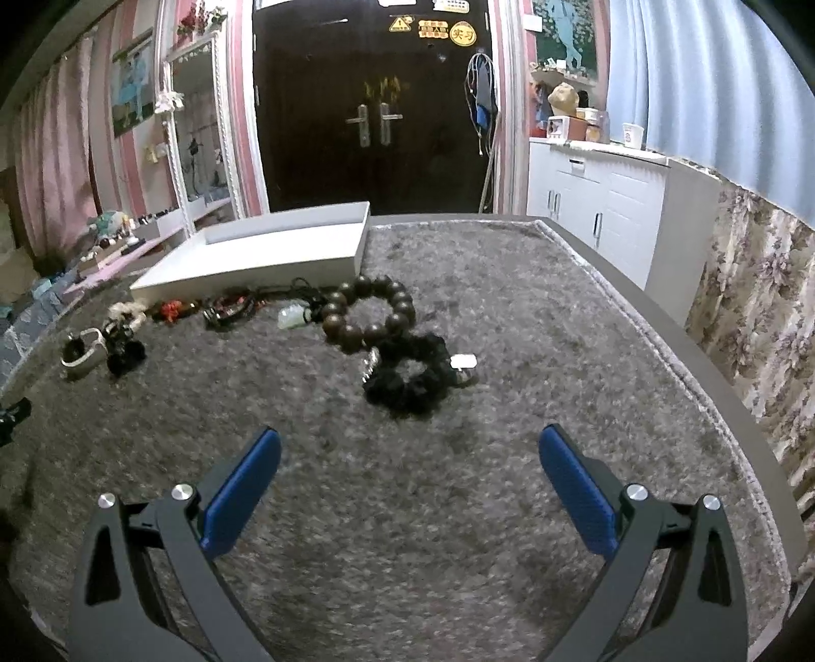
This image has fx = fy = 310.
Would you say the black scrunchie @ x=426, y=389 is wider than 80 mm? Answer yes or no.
No.
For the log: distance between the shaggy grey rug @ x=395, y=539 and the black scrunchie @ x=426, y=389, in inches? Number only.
3.4
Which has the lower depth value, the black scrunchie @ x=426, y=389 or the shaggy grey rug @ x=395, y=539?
shaggy grey rug
